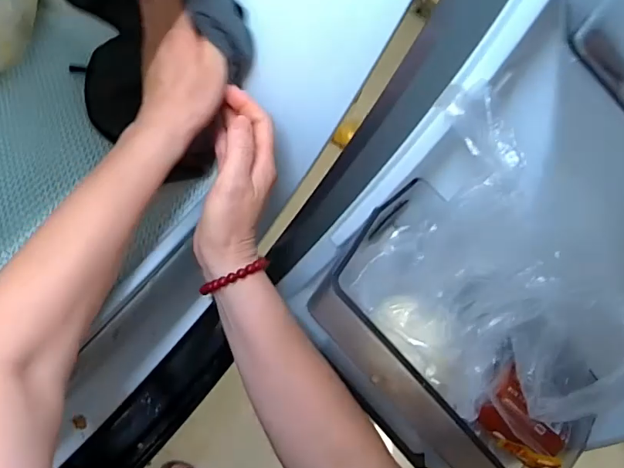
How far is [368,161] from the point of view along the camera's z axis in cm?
42.0

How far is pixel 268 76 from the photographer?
41.3 cm

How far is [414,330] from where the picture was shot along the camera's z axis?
0.341 meters

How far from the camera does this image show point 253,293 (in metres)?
0.368

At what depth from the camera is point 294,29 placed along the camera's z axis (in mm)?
363

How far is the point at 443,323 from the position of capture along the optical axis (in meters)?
0.338

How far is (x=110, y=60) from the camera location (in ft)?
1.356

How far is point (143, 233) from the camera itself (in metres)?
0.404

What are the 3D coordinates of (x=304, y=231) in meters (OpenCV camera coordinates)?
(-0.008, -0.003, 0.548)

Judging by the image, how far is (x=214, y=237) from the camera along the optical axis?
35.6cm

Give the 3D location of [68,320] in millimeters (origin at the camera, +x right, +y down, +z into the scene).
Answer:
(-144, 58, 262)

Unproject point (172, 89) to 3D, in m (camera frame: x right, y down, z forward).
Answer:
(-0.105, -0.110, 0.341)
